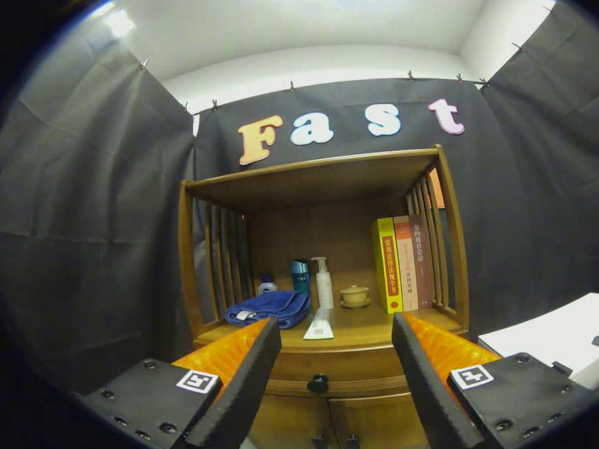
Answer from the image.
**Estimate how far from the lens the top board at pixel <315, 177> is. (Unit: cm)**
53.5

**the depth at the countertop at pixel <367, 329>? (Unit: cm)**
46.8

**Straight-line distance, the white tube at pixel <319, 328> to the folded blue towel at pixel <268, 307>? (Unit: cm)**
13.6

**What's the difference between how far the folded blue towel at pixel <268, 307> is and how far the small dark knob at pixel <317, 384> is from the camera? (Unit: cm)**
19.4

